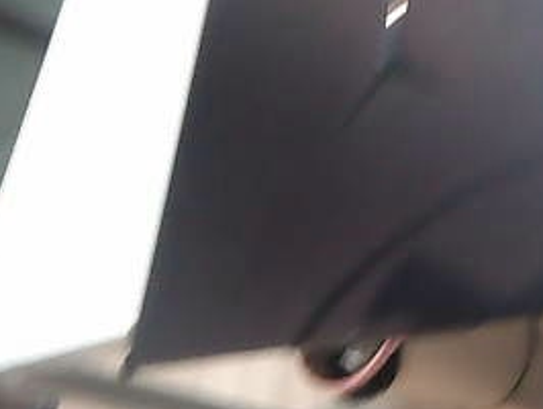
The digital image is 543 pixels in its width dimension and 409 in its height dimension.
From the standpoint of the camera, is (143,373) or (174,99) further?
(174,99)

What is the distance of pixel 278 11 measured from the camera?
41.4cm

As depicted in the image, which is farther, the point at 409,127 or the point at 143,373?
the point at 143,373

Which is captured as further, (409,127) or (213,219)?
(213,219)

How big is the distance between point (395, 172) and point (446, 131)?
0.080 feet

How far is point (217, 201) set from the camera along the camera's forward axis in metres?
0.40

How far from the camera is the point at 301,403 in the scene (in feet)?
5.81

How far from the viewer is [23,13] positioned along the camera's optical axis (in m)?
2.83

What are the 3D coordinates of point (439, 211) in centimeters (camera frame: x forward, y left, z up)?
(26.1, -4.8, -0.2)

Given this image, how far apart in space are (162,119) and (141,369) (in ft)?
0.68

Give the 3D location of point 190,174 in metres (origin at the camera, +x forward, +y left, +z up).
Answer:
(0.441, 0.037, 0.014)

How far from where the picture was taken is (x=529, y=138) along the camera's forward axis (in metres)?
0.24

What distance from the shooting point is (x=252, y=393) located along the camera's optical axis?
195.0cm

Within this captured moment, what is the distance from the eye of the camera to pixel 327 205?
12.58 inches

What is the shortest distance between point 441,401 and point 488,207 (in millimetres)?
1108

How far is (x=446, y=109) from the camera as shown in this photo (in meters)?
0.28

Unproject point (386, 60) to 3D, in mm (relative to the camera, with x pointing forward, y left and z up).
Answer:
(316, -39, 50)

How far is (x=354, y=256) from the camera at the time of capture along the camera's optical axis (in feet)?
0.97

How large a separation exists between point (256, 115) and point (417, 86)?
11.7cm

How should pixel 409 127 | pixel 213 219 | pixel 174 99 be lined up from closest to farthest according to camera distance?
1. pixel 409 127
2. pixel 213 219
3. pixel 174 99

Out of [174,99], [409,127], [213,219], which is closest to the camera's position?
[409,127]

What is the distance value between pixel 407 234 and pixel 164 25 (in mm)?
417
